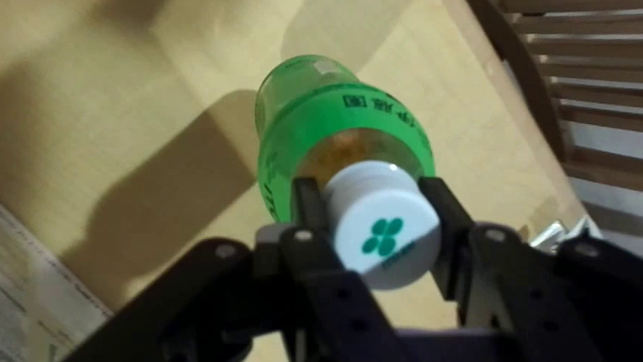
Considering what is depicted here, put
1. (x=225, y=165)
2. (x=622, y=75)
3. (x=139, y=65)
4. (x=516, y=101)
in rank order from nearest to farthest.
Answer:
(x=139, y=65), (x=225, y=165), (x=516, y=101), (x=622, y=75)

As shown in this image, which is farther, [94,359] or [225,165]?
[225,165]

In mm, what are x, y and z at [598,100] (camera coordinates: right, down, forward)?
(426, -126, 864)

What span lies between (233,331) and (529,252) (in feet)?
0.230

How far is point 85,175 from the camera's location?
1.160 ft

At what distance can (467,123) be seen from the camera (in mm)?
496

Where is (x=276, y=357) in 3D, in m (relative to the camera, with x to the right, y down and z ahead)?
(-0.042, 0.159, 0.485)

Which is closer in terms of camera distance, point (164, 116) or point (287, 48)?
point (164, 116)

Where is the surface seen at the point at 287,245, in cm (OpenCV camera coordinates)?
(-0.8, 1.5, 12.4)

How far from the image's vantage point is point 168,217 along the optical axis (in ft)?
1.284

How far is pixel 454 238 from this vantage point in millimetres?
139

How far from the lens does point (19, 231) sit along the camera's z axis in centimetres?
33.0

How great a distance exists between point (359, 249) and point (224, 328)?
48 millimetres

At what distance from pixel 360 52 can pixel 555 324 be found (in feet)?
1.149

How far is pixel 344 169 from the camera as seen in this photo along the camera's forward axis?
6.47 inches

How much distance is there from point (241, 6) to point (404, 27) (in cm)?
13.9

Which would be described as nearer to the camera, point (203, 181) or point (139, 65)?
point (139, 65)

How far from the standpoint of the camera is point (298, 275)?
0.107 m

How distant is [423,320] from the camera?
0.553 meters

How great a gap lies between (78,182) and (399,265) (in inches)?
10.80

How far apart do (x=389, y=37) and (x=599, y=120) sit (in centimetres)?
59.7

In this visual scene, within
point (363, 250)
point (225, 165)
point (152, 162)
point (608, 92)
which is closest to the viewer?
point (363, 250)

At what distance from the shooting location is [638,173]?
87.8 centimetres
